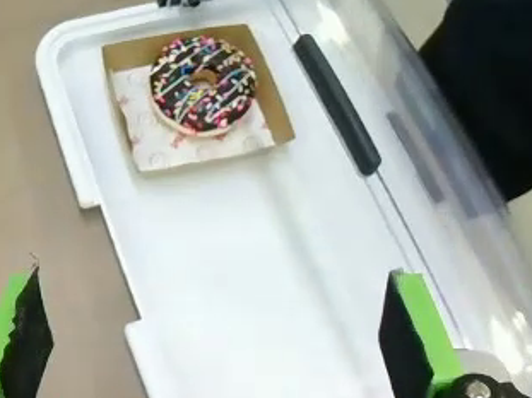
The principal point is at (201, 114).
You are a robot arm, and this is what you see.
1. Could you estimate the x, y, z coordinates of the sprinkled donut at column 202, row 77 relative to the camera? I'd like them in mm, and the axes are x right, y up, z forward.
(2, 33, 534)
